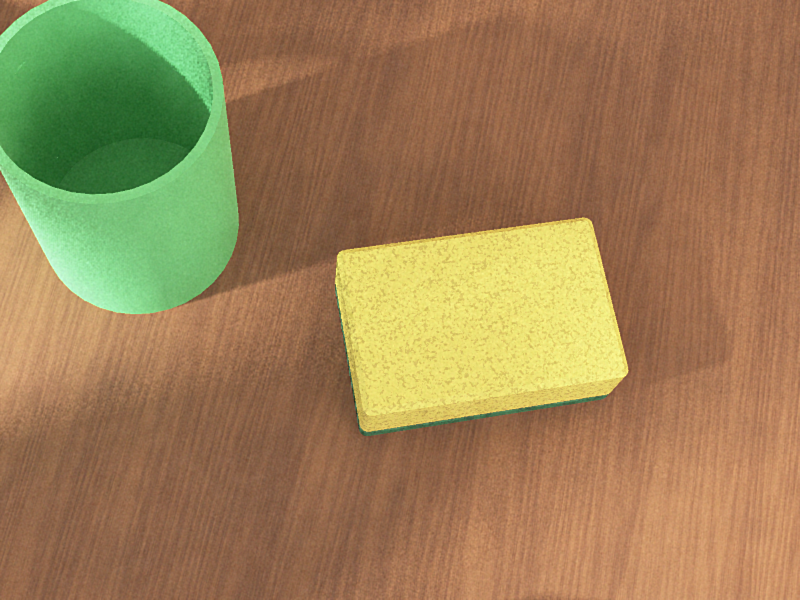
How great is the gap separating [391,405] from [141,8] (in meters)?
0.149

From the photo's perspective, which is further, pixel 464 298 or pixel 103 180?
pixel 103 180

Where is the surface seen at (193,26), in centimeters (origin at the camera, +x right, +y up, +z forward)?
(-6.3, 8.3, 36.7)

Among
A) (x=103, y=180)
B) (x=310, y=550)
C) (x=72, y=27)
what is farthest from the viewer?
(x=103, y=180)

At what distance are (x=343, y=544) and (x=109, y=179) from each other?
160 millimetres

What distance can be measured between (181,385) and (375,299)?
78 mm

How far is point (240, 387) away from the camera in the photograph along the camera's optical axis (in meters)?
0.429

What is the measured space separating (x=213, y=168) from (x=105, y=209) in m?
0.038

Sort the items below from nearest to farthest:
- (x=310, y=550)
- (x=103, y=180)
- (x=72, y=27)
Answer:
1. (x=72, y=27)
2. (x=310, y=550)
3. (x=103, y=180)

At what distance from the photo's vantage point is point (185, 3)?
1.577 feet

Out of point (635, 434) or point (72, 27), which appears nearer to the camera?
point (72, 27)

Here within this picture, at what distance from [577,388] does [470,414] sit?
3.8cm

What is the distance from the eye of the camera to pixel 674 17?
49.6cm

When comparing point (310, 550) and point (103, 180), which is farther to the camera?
point (103, 180)

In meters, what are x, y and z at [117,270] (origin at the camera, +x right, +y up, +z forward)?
(-0.092, 0.010, 0.394)

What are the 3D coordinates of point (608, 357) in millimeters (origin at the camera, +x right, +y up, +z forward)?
(71, -20, 410)

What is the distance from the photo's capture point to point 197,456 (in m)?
0.420

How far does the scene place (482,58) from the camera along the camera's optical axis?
483mm

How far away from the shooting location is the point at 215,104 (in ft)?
1.176

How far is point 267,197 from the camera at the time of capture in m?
0.455

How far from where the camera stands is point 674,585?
0.418 metres

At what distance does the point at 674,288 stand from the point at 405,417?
0.120m

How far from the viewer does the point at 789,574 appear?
0.422 metres
